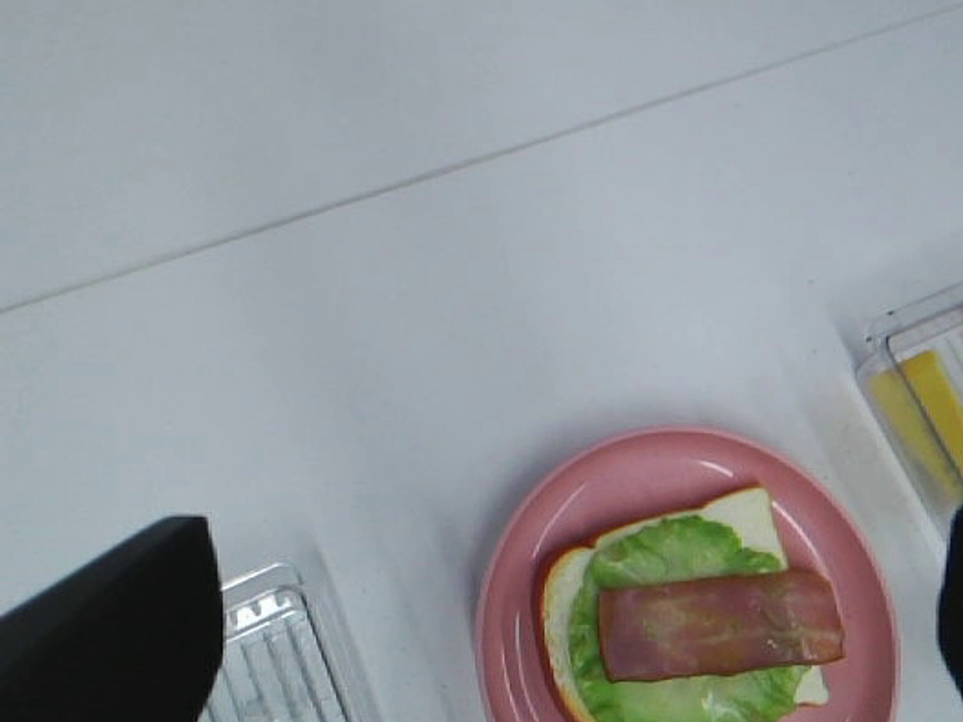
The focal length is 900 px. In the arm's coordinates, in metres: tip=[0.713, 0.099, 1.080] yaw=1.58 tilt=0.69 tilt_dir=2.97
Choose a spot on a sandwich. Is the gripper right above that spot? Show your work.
Sandwich: at (687, 640)
Where the gripper would land: (459, 611)
Gap right in the picture ≈ 0.108 m
Gap up in the picture ≈ -0.013 m
Picture right, in the arm's axes = (cos(yaw), sin(yaw)) = (cos(1.58), sin(1.58)) = (-0.009, 1.000)
Picture up, in the arm's axes = (-sin(yaw), cos(yaw)) = (-1.000, -0.009)
Move = gap right × picture right + gap up × picture up = 0.108 × (-0.009, 1.000) + (-0.013) × (-1.000, -0.009) = (0.012, 0.108) m
Target = tip + move = (0.713, 0.099) + (0.012, 0.108) = (0.725, 0.207) m
Distance to move = √(0.012² + 0.108²) = 0.109 m
Lined up (within 0.02 m)? 0.109 ≥ 0.02, so no
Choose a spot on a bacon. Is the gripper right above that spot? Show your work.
Bacon: at (744, 622)
Where the gripper would land: (459, 611)
Gap right in the picture ≈ 0.137 m
Gap up in the picture ≈ -0.004 m
Picture right, in the arm's axes = (cos(yaw), sin(yaw)) = (cos(1.58), sin(1.58)) = (-0.009, 1.000)
Picture up, in the arm's axes = (-sin(yaw), cos(yaw)) = (-1.000, -0.009)
Move = gap right × picture right + gap up × picture up = 0.137 × (-0.009, 1.000) + (-0.004) × (-1.000, -0.009) = (0.003, 0.137) m
Target = tip + move = (0.713, 0.099) + (0.003, 0.137) = (0.716, 0.236) m
Distance to move = √(0.003² + 0.137²) = 0.137 m
Lined up (within 0.02 m)? 0.137 ≥ 0.02, so no
